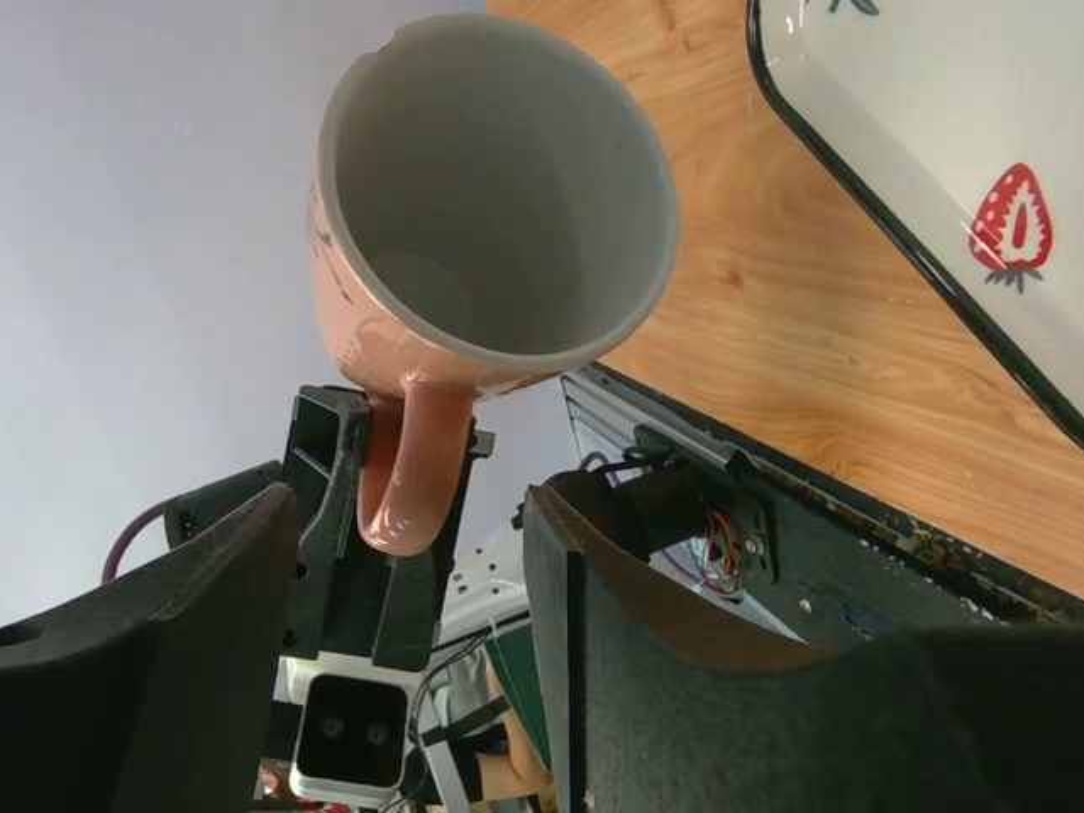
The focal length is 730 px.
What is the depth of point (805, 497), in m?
0.470
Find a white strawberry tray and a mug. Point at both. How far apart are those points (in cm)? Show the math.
White strawberry tray: at (971, 105), depth: about 26.5 cm
Mug: at (497, 207), depth: about 19.6 cm
Offset in the image plane: about 18.9 cm
Depth offset = 26.5 - 19.6 = 6.9 cm
Distance = sqrt(offset in the image plane^2 + depth offset^2) = sqrt(18.9^2 + 6.9^2) = 20.1 cm
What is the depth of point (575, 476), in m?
0.586
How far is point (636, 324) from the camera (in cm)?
15.4
